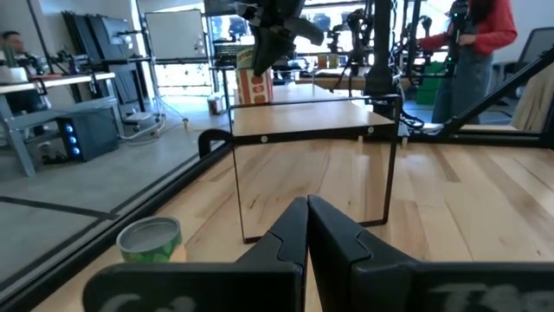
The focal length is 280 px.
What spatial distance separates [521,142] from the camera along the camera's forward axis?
0.642 m

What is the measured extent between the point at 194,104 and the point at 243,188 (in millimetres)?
4452

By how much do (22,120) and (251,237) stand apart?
3.357 metres

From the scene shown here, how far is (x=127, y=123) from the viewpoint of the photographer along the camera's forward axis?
360.2 centimetres

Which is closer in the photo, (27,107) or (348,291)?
(348,291)

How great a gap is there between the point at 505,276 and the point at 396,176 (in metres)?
0.536

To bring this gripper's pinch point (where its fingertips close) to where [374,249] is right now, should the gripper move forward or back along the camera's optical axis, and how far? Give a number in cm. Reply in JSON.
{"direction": "back", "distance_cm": 4.5}

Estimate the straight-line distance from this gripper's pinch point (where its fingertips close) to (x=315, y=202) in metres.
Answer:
0.012

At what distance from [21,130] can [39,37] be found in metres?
1.598

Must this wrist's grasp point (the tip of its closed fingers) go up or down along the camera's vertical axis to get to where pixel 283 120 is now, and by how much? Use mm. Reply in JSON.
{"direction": "up", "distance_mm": 72}

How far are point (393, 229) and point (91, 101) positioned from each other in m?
3.752

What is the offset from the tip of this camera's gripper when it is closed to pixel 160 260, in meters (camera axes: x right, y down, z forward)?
(-0.135, 0.087, 0.182)

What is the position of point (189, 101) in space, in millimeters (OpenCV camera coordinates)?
(-1516, -955, 4685)

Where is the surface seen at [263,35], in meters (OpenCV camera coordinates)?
(-0.025, -0.189, 0.431)

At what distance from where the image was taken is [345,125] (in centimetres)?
34.7

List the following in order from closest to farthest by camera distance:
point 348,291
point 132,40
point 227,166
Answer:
point 348,291, point 227,166, point 132,40

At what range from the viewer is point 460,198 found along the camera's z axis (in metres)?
0.451

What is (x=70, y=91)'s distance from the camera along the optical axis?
10.354 feet

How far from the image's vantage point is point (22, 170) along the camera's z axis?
2.801 meters

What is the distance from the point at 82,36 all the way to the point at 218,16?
1832 mm

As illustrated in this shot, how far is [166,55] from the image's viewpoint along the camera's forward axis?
4.248 metres

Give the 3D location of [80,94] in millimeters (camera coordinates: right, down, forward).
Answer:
(-2313, -741, 3217)

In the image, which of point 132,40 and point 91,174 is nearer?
point 91,174

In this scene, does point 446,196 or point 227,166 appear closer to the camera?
point 446,196

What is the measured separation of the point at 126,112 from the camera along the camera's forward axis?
377.3cm

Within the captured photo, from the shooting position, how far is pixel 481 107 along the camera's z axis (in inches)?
25.78

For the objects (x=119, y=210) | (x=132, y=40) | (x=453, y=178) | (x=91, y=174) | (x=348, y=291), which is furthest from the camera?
(x=132, y=40)
